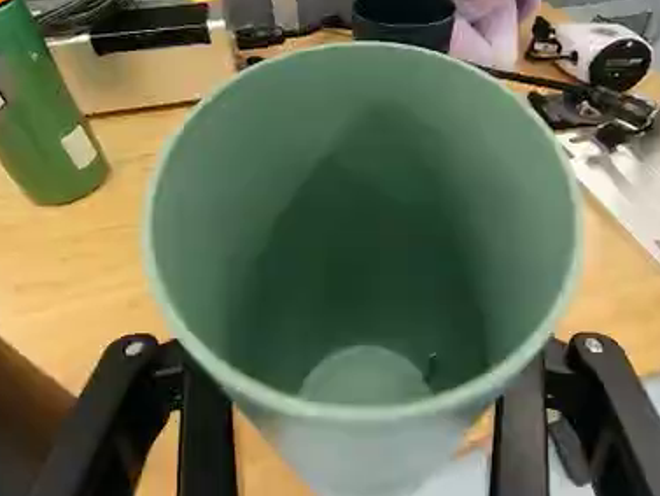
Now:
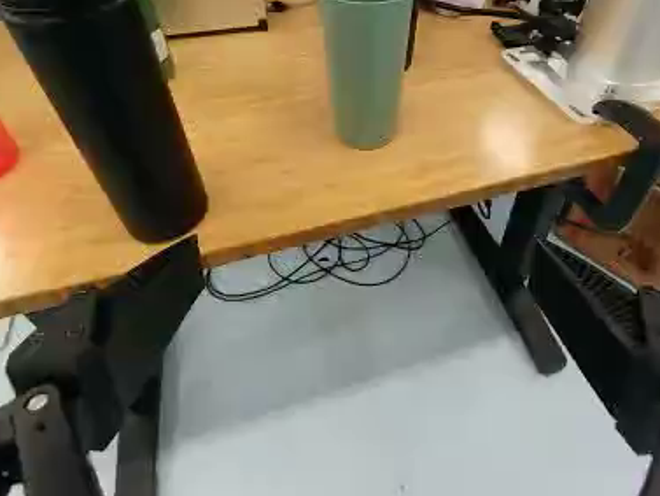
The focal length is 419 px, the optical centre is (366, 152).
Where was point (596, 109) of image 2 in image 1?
out of view
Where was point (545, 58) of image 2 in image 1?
[607, 153]
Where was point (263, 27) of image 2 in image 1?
hidden
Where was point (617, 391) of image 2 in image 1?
on the gripper
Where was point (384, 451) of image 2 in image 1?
out of view
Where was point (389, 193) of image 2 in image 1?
hidden
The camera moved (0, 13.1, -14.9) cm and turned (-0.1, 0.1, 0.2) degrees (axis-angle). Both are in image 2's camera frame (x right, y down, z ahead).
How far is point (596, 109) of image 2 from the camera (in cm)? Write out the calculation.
Same point in image 1: out of view, so can't triangulate
Depth by eye ≈ 49.3 cm
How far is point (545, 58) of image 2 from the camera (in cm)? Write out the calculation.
Same point in image 1: (607, 153)
Lens distortion: small
Corrected for the turn = (607, 153) rotated by (0.1, -0.1, -0.2) degrees = (606, 151)
Parallax in y = 151 − 58 = 93 px
Pixels from centre = 151 − 152 = -1 px
Depth = (focal length × move down − pixels from centre × move ahead) ÷ parallax = (419 × 13.1 − (-1) × (-14.9)) ÷ 93 = (5488.9 − 14.9) ÷ 93 = 5474 ÷ 93 = 58.9 cm
